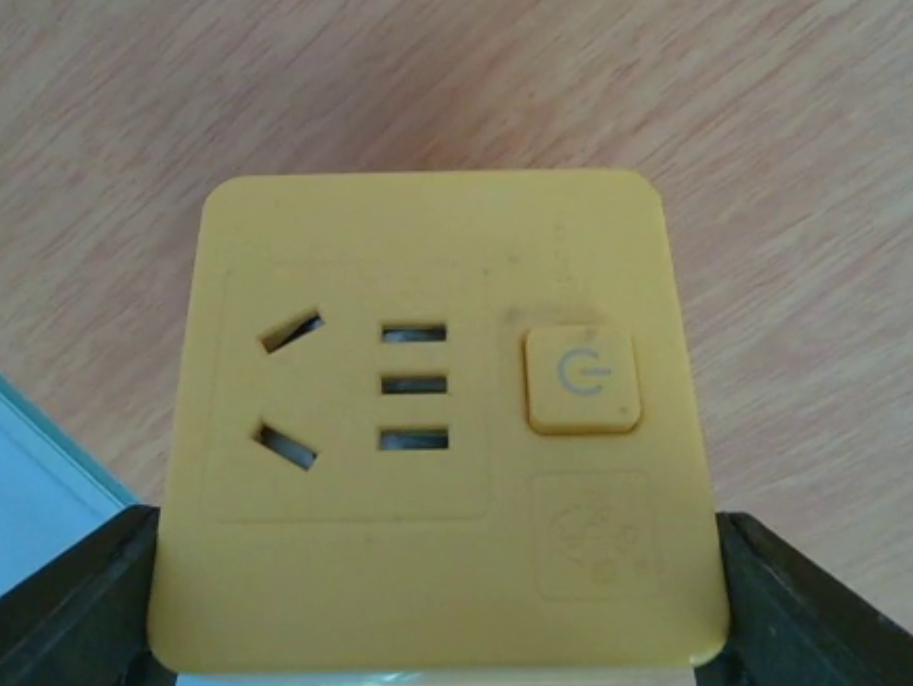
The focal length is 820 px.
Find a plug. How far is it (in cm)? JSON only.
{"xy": [436, 476], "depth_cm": 8.6}
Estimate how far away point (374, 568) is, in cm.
8.2
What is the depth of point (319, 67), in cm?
14.9
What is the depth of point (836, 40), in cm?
13.0
